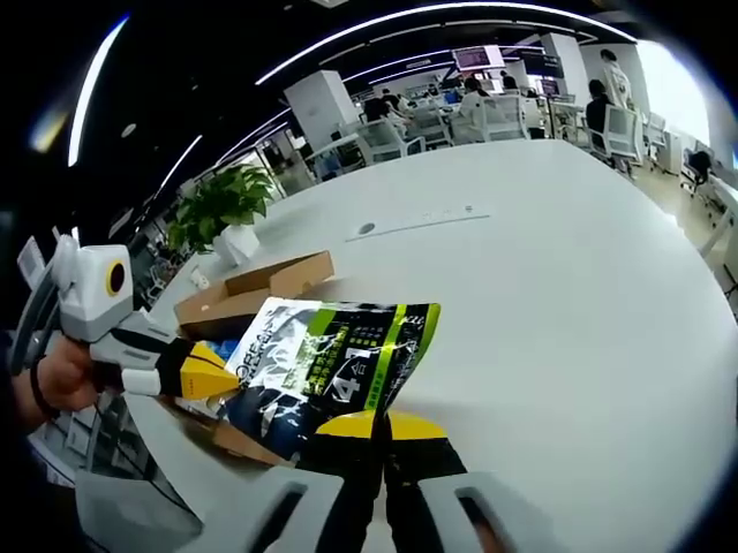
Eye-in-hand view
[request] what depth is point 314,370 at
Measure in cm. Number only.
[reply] 14.4
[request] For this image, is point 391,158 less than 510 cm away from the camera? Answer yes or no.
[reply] yes
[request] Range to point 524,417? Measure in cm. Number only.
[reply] 16.0
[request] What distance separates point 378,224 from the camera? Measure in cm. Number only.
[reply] 49.2
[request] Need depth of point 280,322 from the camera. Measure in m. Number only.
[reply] 0.182
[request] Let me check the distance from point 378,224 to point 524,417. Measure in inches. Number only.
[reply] 17.1
